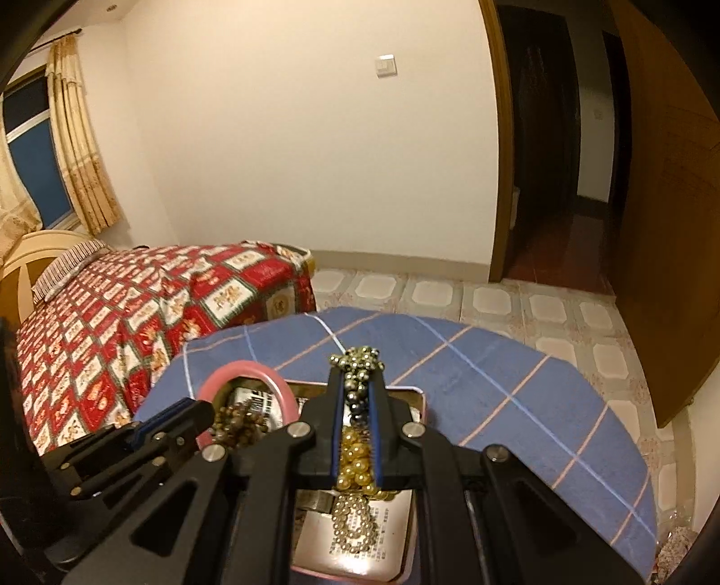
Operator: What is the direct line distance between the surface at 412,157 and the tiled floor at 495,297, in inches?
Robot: Just about 29.7 in.
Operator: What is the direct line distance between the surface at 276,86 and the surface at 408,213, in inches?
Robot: Just about 36.6 in.
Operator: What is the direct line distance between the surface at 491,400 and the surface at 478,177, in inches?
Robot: Just about 43.0 in.
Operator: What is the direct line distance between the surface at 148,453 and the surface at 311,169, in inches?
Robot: Just about 54.3 in.
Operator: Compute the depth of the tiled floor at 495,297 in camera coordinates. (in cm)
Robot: Maybe 120.1 cm.
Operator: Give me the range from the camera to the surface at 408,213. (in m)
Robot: About 1.239 m.
